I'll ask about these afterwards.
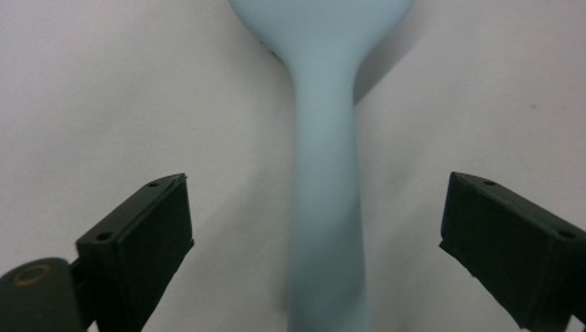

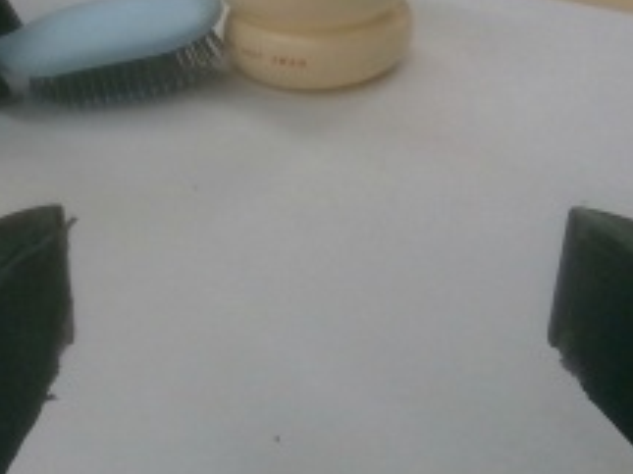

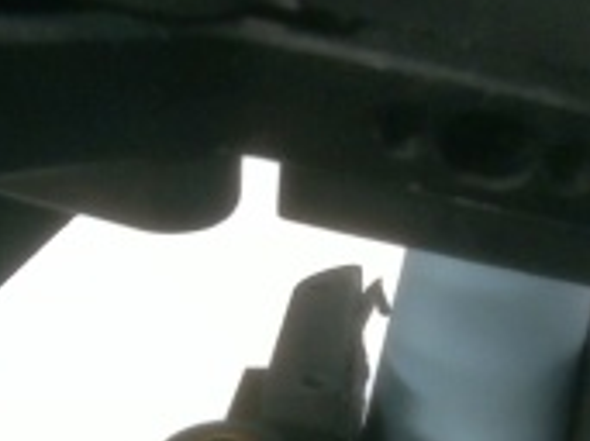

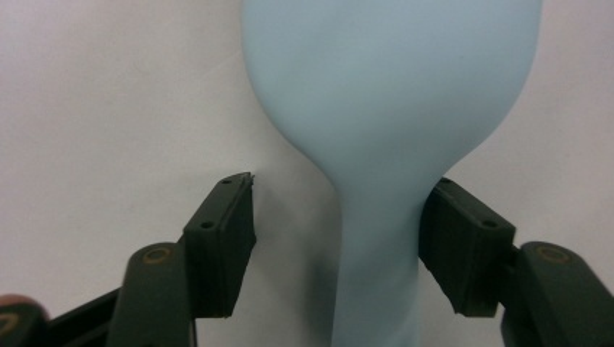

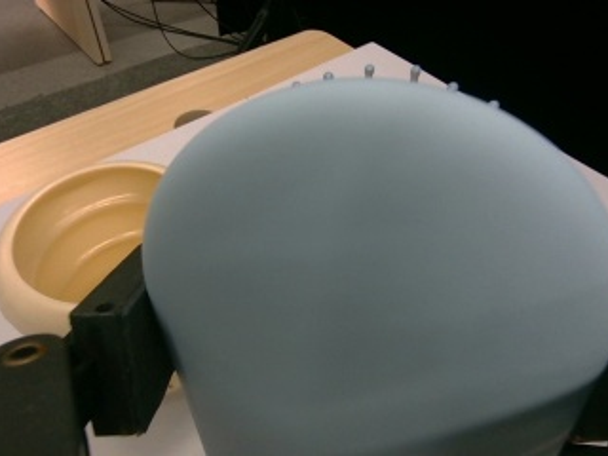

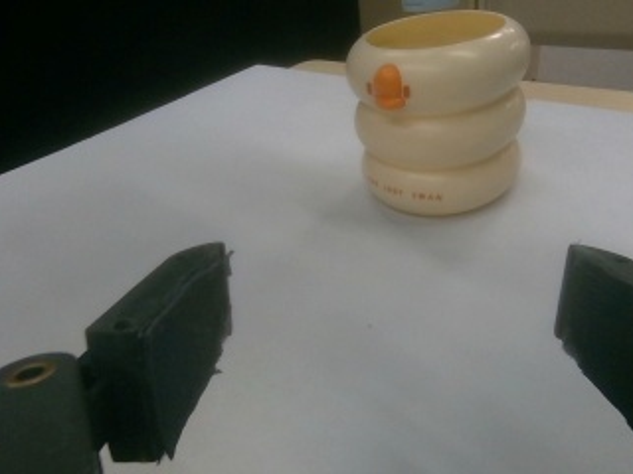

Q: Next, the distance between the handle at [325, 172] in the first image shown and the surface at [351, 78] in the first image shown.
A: Straight line: 3.2 cm.
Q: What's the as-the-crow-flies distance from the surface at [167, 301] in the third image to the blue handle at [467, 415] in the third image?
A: Just about 20.8 cm.
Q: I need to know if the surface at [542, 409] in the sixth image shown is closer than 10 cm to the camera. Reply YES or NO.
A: NO
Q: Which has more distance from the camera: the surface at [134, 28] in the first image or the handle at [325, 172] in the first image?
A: Farther: the surface at [134, 28] in the first image
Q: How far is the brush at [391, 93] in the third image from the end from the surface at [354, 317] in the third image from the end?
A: Looks like 6.3 cm.
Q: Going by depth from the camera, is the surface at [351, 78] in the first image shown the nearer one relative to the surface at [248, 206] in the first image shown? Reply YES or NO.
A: YES
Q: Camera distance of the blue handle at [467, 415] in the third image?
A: Roughly 9.7 cm from the viewpoint.
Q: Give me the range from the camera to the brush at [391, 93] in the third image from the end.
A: The brush at [391, 93] in the third image from the end sits about 6.4 cm away.
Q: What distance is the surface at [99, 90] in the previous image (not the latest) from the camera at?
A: I'd estimate 145.7 cm.
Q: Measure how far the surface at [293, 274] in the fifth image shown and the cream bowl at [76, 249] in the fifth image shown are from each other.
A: approx 20.0 cm
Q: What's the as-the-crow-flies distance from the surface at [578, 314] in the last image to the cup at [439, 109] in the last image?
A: Somewhere around 16.2 cm.
